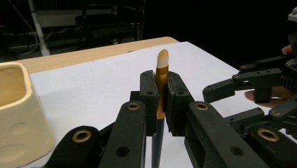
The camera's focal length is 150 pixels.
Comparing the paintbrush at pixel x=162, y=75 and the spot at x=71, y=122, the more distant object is the spot at x=71, y=122.
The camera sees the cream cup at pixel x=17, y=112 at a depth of 14.6 cm.
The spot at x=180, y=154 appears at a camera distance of 24.2 cm.
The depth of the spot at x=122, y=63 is 41.6 cm.
